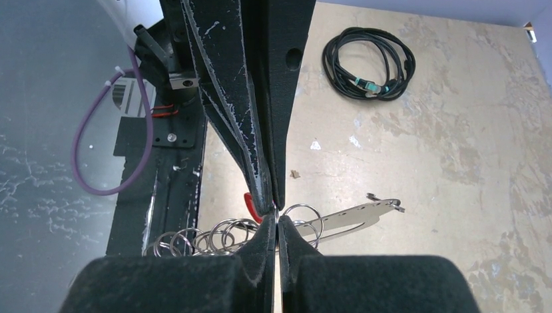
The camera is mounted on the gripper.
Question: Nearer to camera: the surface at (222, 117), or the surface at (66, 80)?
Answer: surface at (222, 117)

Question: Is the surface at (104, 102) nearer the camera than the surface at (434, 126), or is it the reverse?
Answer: surface at (104, 102)

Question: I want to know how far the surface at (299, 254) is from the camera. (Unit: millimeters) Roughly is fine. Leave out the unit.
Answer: 84

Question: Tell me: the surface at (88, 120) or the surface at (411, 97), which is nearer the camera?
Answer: surface at (88, 120)

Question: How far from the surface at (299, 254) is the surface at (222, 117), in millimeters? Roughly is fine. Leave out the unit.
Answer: 95

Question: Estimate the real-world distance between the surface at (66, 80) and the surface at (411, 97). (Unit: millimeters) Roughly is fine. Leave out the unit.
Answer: 600

